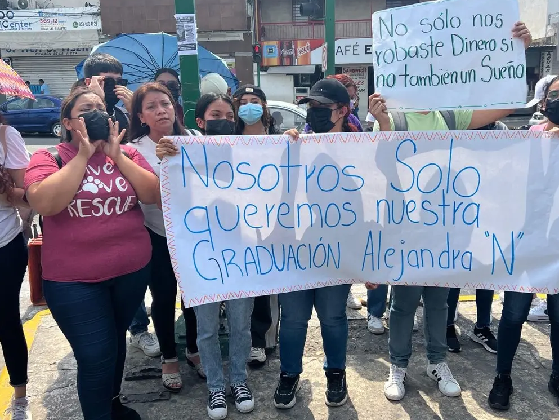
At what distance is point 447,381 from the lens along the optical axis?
3027mm

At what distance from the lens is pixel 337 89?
9.17 ft

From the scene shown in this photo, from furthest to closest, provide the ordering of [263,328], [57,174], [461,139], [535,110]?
[535,110] > [263,328] > [461,139] > [57,174]

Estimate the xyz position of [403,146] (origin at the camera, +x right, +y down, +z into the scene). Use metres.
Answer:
(0.69, -0.35, 2.75)

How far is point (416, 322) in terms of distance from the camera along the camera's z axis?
4.03 m

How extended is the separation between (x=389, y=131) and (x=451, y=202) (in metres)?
0.53

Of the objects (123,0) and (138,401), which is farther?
(123,0)

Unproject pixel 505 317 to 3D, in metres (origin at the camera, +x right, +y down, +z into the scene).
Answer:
(1.30, 0.62, 2.85)

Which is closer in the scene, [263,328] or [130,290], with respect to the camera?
[130,290]

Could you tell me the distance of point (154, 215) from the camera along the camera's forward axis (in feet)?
9.73

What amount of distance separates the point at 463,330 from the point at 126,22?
66.2 feet

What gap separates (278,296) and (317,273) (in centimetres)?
36

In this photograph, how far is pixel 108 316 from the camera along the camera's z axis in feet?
8.17

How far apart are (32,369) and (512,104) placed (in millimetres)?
3435

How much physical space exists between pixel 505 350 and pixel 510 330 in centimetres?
13

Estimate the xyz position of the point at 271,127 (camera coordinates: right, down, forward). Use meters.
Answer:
(-0.05, -0.57, 3.44)

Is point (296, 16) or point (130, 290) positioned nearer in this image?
point (130, 290)

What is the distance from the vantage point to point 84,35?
21.3m

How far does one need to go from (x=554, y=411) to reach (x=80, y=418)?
2.68 m

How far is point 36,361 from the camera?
3.54 meters

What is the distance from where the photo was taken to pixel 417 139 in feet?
8.99

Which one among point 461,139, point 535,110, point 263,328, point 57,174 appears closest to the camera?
point 57,174

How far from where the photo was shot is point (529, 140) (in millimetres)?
2672
